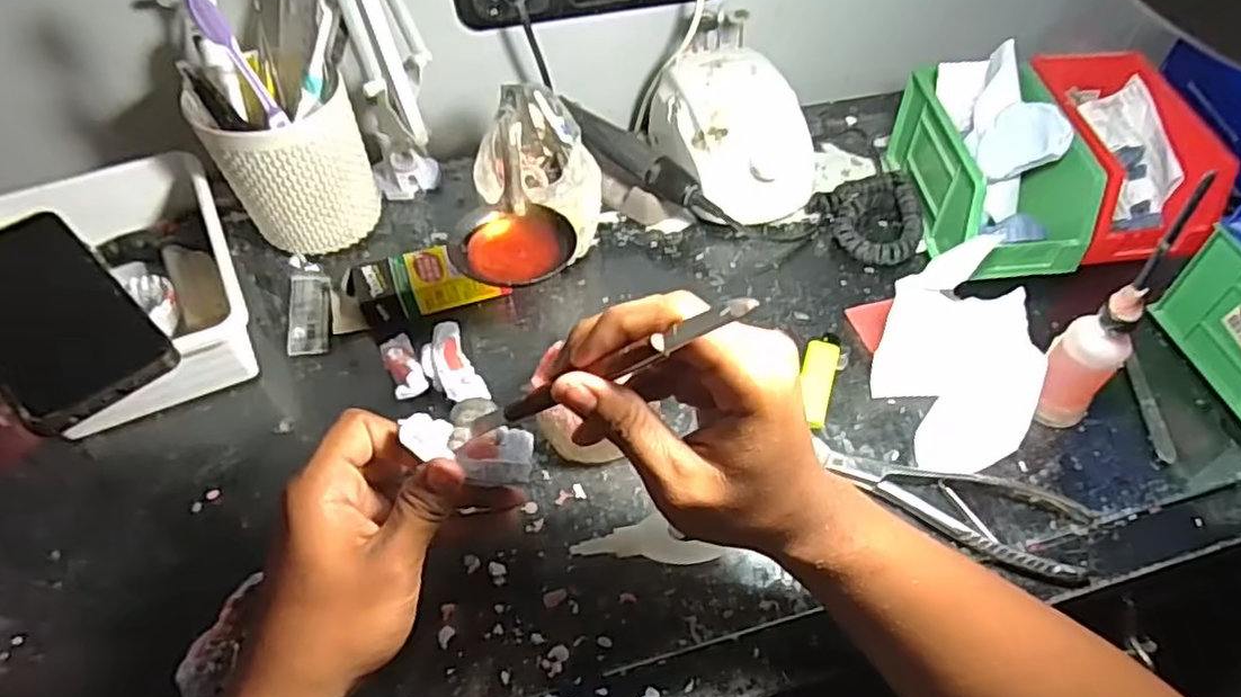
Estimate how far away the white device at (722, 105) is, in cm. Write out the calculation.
Endpoints: (681, 50), (788, 219)
Real size ≈ 16.4 cm
Size in pixels = sqrt((788 - 681)^2 + (219 - 50)^2) = 200 px
Focal length ≈ 730 px
Depth = focal length * real size / size in pixels = 730 * 16.4 / 200 = 59.9 cm
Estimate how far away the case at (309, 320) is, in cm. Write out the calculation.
Endpoints: (308, 272), (308, 357)
Real size ≈ 5.9 cm
Size in pixels = 357 - 272 = 85 px
Depth = focal length * real size / size in pixels = 730 * 5.9 / 85 = 50.7 cm
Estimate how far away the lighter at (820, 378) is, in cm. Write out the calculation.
Endpoints: (834, 337), (810, 428)
Real size ≈ 6.5 cm
Size in pixels = sqrt((834 - 810)^2 + (428 - 337)^2) = 94 px
Depth = focal length * real size / size in pixels = 730 * 6.5 / 94 = 50.5 cm
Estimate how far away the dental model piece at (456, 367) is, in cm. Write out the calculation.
Endpoints: (435, 325), (470, 400)
Real size ≈ 5.5 cm
Size in pixels = sqrt((470 - 435)^2 + (400 - 325)^2) = 83 px
Depth = focal length * real size / size in pixels = 730 * 5.5 / 83 = 48.4 cm
